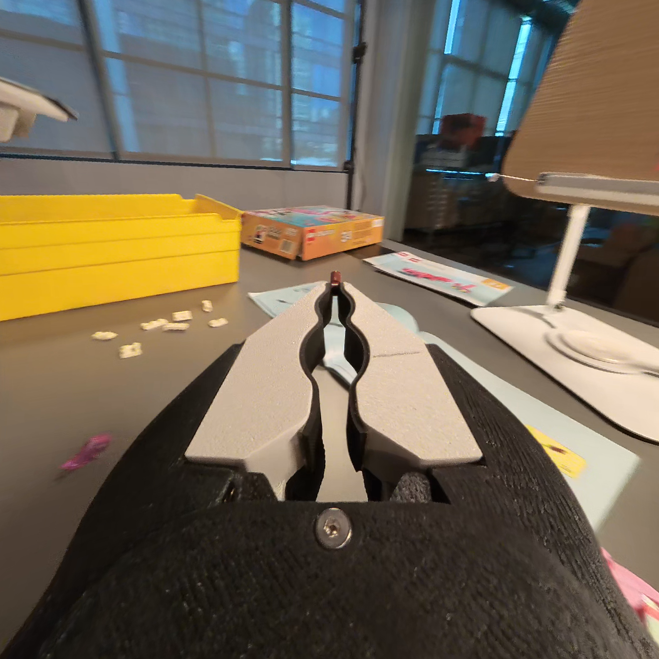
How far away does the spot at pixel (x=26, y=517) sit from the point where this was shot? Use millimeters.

166 millimeters from the camera.

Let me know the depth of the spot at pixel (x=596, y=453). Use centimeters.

Approximately 21.4 centimeters.

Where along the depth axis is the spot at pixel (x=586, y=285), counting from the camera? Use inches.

It's about 95.6 inches away.

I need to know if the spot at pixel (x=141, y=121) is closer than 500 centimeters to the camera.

Yes.

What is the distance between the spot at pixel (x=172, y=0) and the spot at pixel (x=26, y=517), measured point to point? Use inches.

Close to 133.1 inches.

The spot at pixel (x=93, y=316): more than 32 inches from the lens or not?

No.

